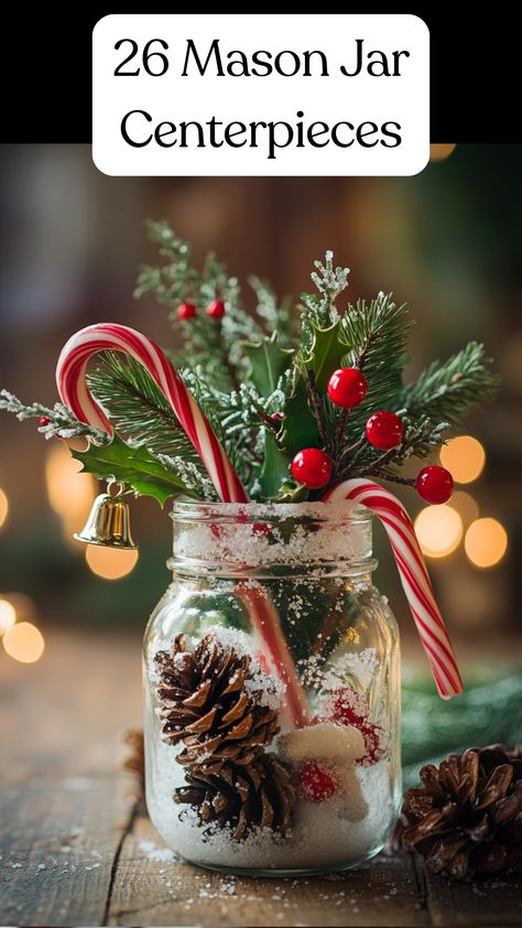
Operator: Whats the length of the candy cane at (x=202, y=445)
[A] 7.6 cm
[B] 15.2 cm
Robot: [B] 15.2 cm
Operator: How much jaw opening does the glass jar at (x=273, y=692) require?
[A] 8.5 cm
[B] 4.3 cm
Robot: [A] 8.5 cm
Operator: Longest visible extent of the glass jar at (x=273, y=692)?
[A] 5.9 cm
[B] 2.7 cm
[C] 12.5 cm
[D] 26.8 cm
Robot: [C] 12.5 cm
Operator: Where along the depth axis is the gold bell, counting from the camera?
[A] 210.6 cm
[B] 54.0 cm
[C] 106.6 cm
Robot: [B] 54.0 cm
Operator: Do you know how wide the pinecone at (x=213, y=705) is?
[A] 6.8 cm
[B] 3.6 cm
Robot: [B] 3.6 cm
